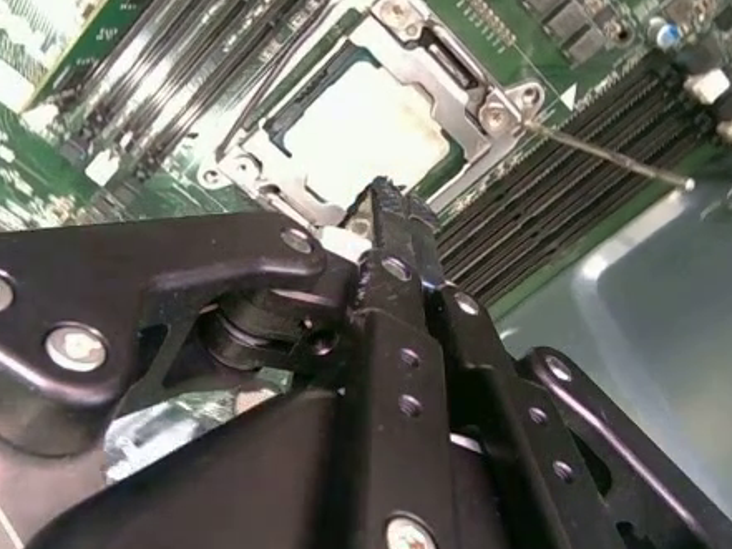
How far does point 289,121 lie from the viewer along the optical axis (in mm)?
209

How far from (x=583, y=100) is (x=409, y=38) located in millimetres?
61

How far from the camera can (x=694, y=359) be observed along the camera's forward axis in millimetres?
191

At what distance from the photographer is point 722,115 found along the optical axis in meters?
0.200

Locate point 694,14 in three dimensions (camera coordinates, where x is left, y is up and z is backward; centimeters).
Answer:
(-10.0, 7.9, -20.1)

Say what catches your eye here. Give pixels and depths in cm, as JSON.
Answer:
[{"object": "thin metal lever rod", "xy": [610, 153], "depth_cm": 22.3}]

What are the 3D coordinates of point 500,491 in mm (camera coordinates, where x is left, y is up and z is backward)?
(-17, -28, -86)

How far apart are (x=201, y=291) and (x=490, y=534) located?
0.163ft

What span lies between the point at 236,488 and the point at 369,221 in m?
0.091

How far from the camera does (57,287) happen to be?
0.074m

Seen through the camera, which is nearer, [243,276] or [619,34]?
[243,276]

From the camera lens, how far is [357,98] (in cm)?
20.4

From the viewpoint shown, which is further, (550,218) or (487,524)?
(550,218)

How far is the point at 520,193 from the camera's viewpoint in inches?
9.10

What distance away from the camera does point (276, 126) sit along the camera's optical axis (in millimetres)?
210

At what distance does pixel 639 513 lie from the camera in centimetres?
10.1

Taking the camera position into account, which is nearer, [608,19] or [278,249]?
[278,249]

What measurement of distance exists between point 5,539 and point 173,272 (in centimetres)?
3.8
